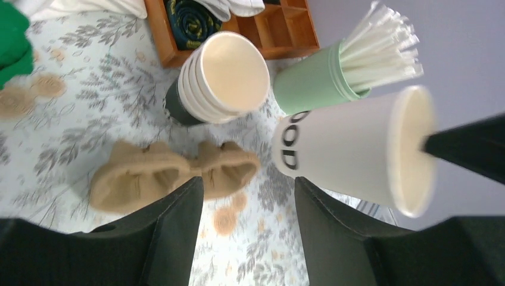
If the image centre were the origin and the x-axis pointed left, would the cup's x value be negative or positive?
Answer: Negative.
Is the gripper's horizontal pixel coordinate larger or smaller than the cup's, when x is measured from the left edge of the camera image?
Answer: Smaller.
